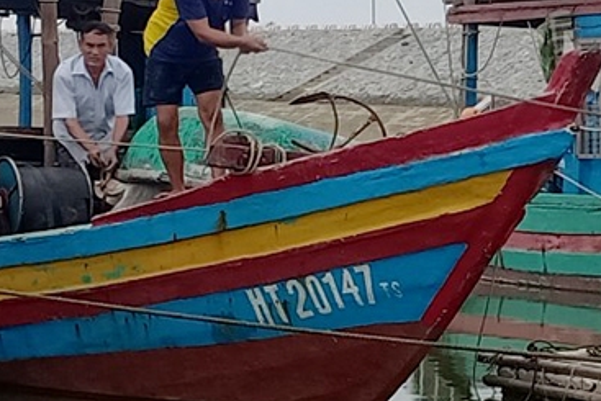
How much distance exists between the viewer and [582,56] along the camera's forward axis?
777 cm

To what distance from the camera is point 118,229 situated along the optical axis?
30.1 ft

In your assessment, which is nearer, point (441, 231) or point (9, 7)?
point (441, 231)

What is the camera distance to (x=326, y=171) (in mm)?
8431

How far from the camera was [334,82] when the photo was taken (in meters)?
35.5

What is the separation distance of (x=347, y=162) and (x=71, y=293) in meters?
1.98

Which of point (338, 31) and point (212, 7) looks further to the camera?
point (338, 31)

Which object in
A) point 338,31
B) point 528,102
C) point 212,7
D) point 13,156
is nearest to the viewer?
point 528,102

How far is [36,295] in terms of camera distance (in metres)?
9.66

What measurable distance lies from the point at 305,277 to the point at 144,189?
1745 mm

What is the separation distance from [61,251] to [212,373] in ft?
3.51

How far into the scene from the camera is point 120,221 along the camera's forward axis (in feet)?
30.1

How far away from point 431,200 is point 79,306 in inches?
90.1

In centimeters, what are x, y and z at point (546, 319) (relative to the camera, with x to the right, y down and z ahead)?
(202, 98, 1416)

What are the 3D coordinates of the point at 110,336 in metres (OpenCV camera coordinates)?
(-1.02, 0.73, 9.50)

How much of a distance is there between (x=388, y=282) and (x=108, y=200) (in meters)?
2.45

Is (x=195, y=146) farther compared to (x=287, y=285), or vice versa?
(x=195, y=146)

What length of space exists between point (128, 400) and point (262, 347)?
102 centimetres

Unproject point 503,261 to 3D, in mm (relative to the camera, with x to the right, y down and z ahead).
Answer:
(1980, 593, 16856)

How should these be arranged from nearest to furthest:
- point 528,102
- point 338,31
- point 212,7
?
point 528,102 → point 212,7 → point 338,31

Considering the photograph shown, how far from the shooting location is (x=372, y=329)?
340 inches

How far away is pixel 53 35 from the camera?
1067 cm

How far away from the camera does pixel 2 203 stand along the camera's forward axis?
10341 millimetres
